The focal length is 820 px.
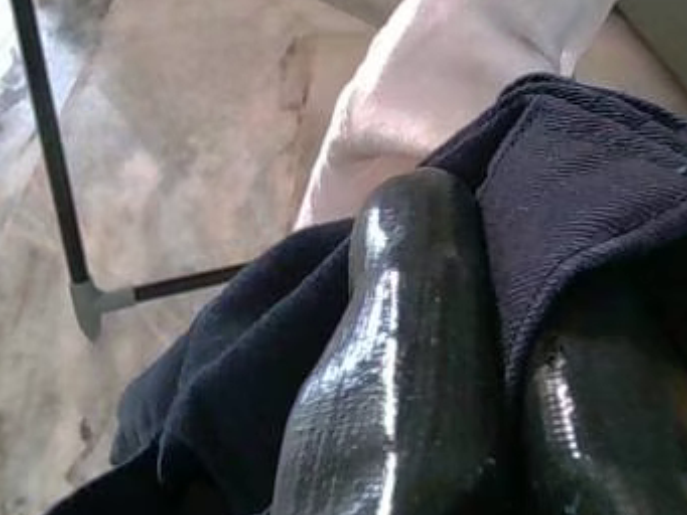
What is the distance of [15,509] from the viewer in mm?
801

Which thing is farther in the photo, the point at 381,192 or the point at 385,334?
the point at 381,192

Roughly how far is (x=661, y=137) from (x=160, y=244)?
0.93 metres

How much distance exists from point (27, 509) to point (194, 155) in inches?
17.79

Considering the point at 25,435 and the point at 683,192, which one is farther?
the point at 25,435

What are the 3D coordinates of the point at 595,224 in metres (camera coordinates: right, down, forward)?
(0.021, -0.003, 0.065)

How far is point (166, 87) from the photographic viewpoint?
3.668ft

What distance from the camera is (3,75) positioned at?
1.10 m

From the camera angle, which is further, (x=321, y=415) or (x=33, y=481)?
(x=33, y=481)

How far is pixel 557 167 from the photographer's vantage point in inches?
3.00

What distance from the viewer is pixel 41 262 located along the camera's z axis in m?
0.95

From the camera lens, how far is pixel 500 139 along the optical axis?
0.09 m

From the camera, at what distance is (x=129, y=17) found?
1.19 metres

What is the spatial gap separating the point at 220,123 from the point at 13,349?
384mm

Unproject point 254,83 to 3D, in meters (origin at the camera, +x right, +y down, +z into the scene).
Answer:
(-0.123, -0.247, 1.149)

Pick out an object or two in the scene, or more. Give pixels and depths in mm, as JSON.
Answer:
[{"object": "rack leg", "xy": [23, 17], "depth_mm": 689}]

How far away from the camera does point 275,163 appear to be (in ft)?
3.51

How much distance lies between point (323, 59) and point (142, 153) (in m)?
0.32
